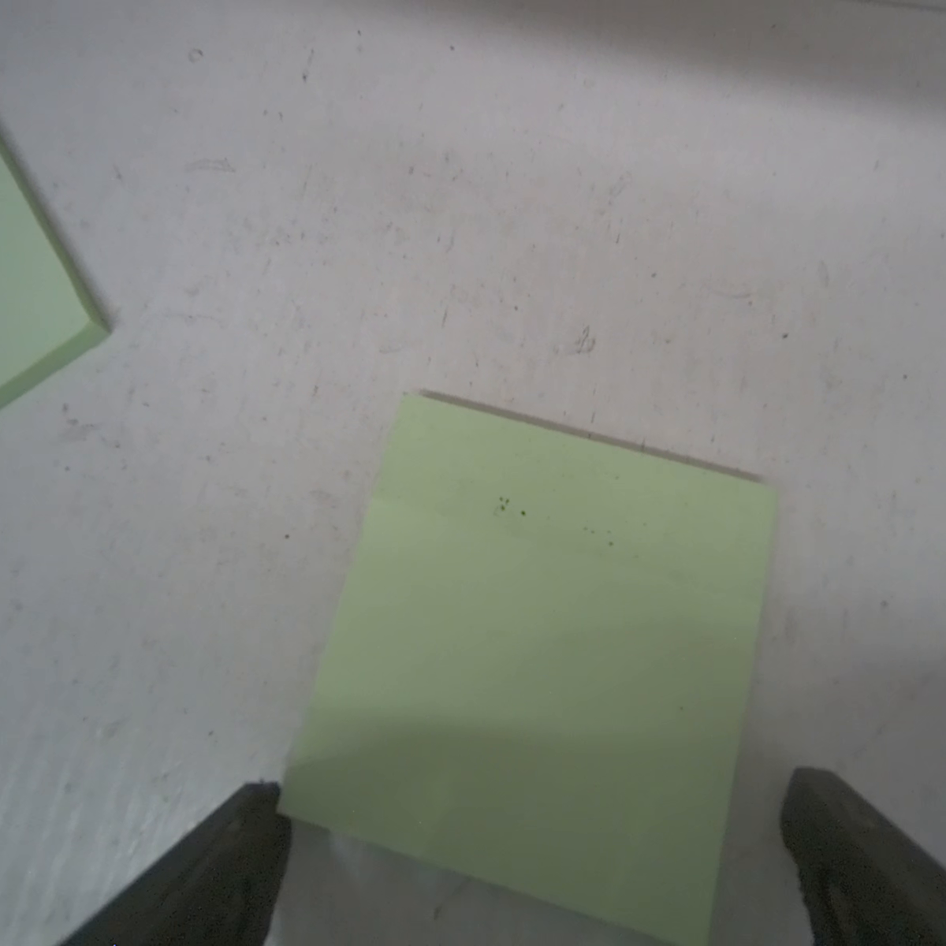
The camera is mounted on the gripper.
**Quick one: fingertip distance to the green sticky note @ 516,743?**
It's 0.8 cm.

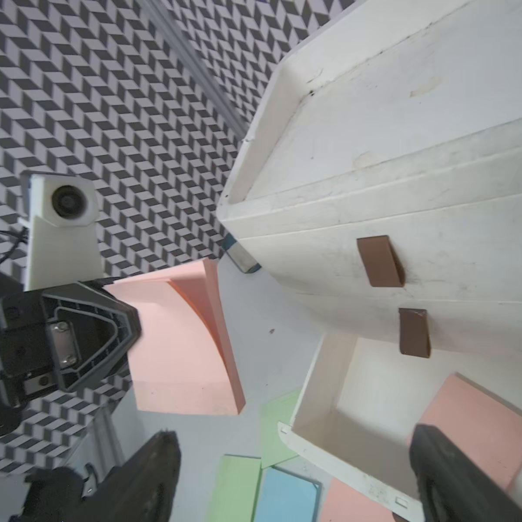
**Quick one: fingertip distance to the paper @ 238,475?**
It's 34.3 cm.

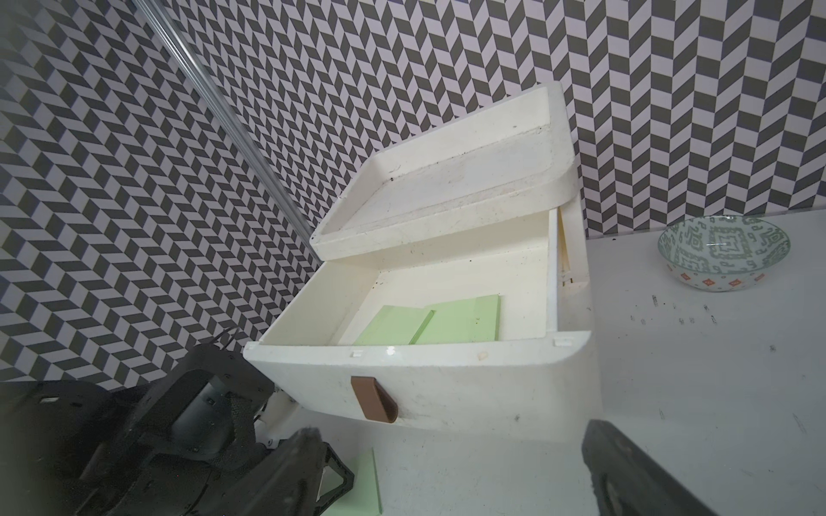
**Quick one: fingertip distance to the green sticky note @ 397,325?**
It's 19.6 cm.

